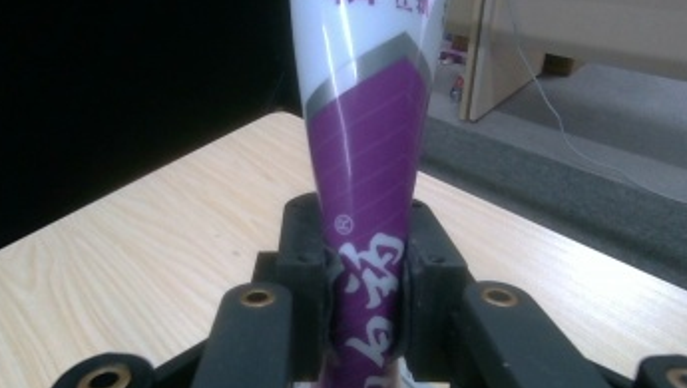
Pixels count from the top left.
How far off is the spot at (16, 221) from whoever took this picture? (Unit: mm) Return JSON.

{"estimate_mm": 514}

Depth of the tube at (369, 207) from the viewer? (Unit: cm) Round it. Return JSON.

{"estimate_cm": 8}

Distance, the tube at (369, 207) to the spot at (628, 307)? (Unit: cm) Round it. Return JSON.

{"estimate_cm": 33}

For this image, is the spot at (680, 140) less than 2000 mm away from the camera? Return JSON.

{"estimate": true}

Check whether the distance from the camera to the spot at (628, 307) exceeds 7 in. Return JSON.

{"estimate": true}

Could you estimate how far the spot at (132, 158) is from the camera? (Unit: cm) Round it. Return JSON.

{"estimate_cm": 63}

